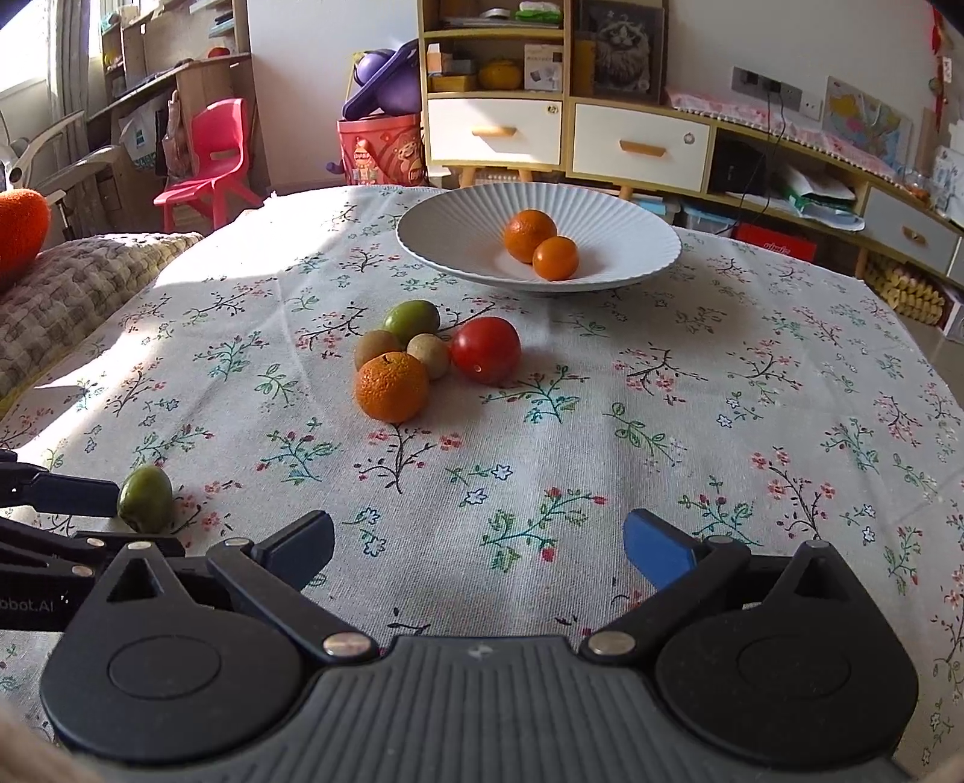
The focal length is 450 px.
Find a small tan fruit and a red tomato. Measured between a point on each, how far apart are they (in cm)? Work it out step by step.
Small tan fruit: at (426, 349), depth: about 23.0 cm
Red tomato: at (487, 349), depth: about 22.4 cm
Difference across the image: about 3.1 cm
Depth difference = 23.0 - 22.4 = 0.6 cm
Straight-line distance = sqrt(difference across the image^2 + depth difference^2) = sqrt(3.1^2 + 0.6^2) = 3.2 cm
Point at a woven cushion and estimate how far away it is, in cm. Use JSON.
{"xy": [115, 262], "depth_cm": 33.5}
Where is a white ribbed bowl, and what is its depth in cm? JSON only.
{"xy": [453, 232], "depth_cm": 33.9}
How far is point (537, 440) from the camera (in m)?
0.206
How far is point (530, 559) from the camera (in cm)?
16.0
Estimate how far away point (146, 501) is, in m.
0.154
